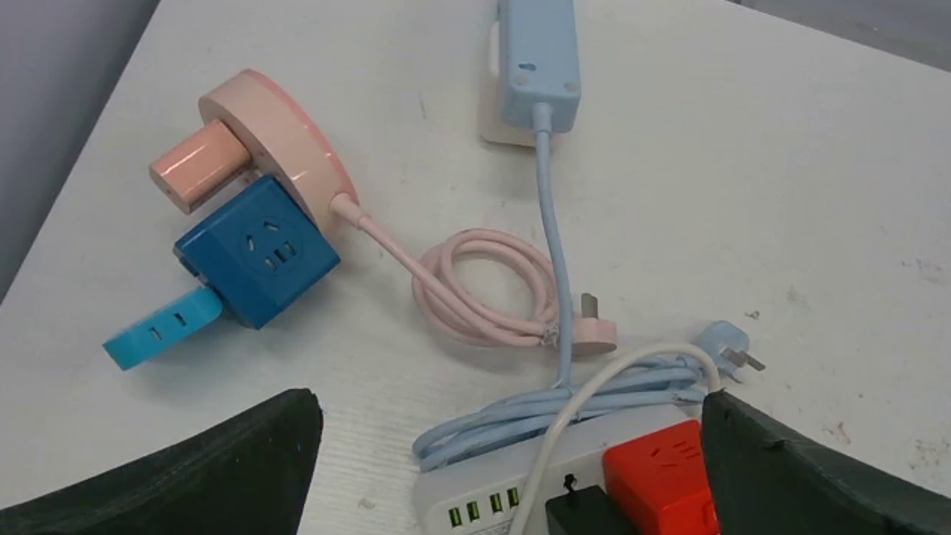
Input: The red plug located at 659,488 is the target. Which way does the white power strip located at 498,513 have to move in the image to reach it, right or left?
Output: right
Input: Does pushing the gripper 0.1 metres ahead make its fingertips overshoot the red plug located at 659,488? Answer yes or no.
Output: yes
